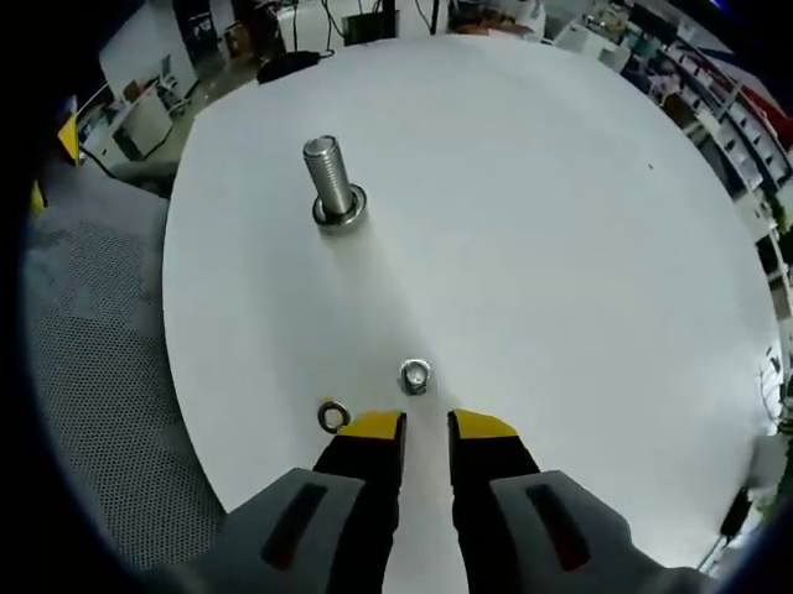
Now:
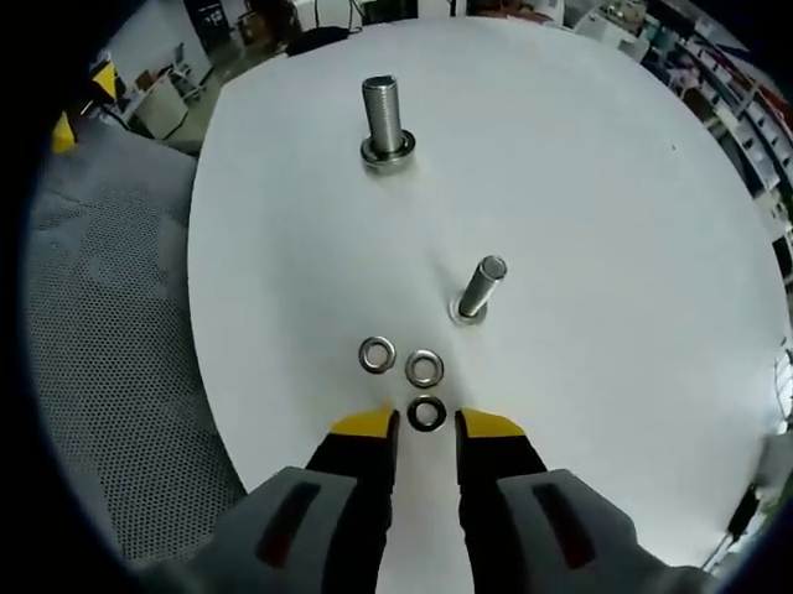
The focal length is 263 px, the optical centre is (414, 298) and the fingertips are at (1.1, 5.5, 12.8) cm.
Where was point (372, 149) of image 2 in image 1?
[323, 209]
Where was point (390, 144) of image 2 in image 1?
[341, 204]
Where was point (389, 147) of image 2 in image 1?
[340, 208]
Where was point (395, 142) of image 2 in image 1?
[346, 203]
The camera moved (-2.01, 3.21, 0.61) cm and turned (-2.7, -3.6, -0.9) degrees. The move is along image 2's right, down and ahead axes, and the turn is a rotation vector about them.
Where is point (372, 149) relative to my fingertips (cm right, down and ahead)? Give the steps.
In image 1: (323, 209)
Lens distortion: too large to triangulate
Depth ≈ 15.2 cm
Right of the camera ≈ -2.8 cm
Down from the camera ≈ -9.9 cm
From the fingertips = (right, down, depth) − fingertips = (-2.8, -9.9, 15.2) − (1.1, 5.5, 12.8) = (-3.9, -15.4, 2.4) cm
Is that point where the fingertips would close? no
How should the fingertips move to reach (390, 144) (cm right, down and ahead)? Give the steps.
In image 1: (341, 204)
Lens distortion: too large to triangulate
Depth ≈ 14.4 cm
Right of the camera ≈ -1.5 cm
Down from the camera ≈ -9.7 cm
From the fingertips = (right, down, depth) − fingertips = (-1.5, -9.7, 14.4) − (1.1, 5.5, 12.8) = (-2.6, -15.2, 1.6) cm
Is that point where the fingertips would close? no
